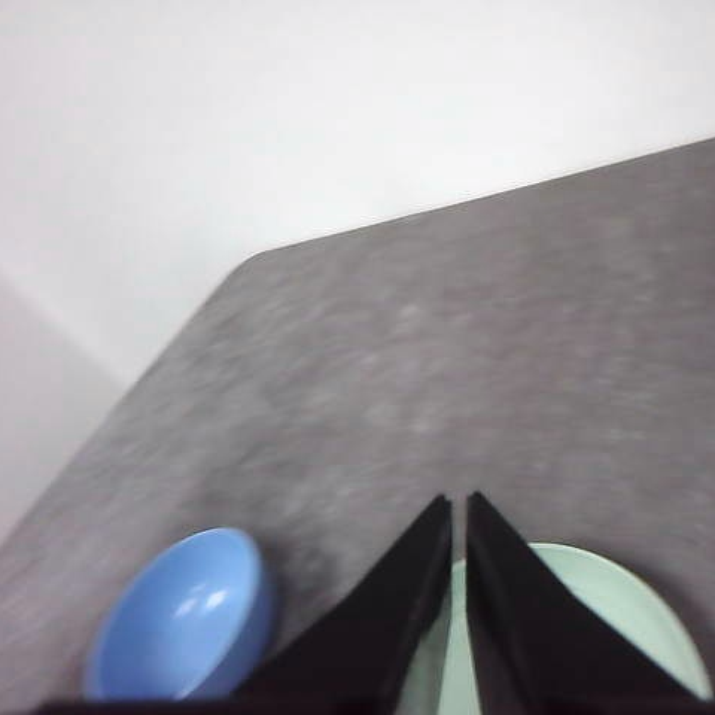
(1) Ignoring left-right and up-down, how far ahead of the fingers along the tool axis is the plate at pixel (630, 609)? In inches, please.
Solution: 6.7
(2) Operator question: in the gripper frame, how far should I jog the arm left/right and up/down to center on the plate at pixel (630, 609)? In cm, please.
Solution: right: 8.9, then down: 17.5
